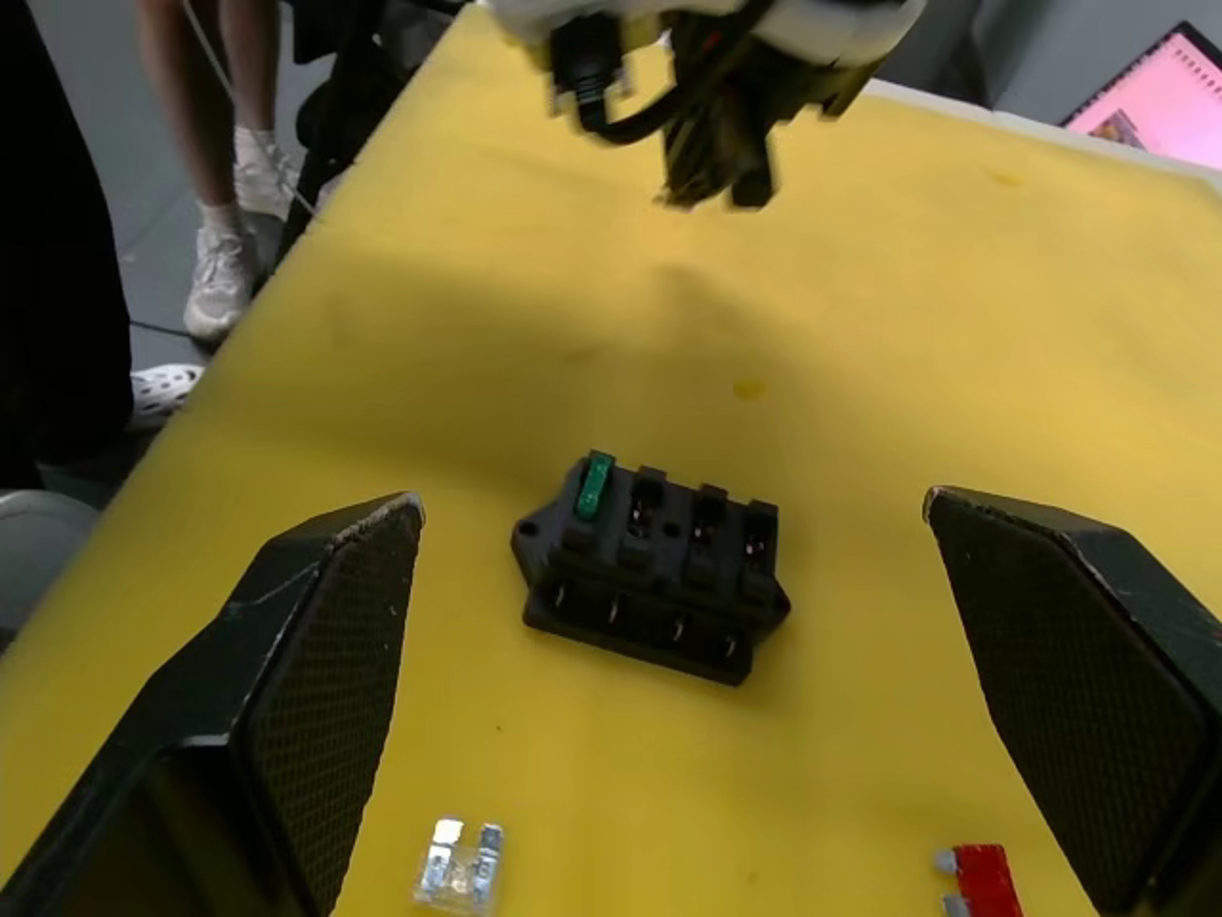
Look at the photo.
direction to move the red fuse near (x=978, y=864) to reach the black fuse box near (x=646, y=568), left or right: left
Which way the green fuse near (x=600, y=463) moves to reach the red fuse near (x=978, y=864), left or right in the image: right.
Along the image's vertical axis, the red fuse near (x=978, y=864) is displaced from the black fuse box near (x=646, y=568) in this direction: down.
